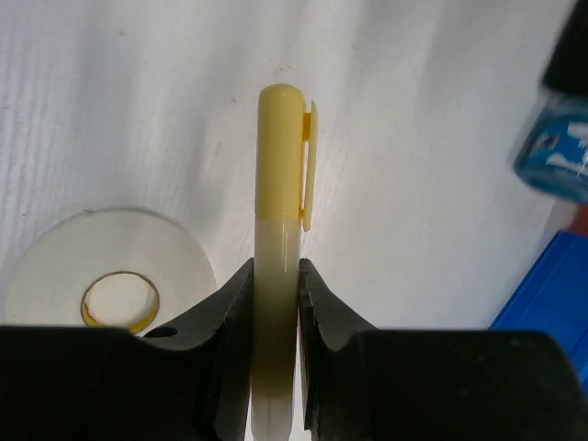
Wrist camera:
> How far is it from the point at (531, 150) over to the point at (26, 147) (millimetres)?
367
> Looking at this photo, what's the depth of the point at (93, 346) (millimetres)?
33
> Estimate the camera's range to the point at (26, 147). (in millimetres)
178
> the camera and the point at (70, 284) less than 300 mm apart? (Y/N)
Y
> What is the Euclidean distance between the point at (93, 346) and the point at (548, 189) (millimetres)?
377
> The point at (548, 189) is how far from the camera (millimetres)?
317
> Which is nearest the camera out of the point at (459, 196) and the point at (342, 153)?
point at (342, 153)
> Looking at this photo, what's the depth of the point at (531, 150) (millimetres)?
311
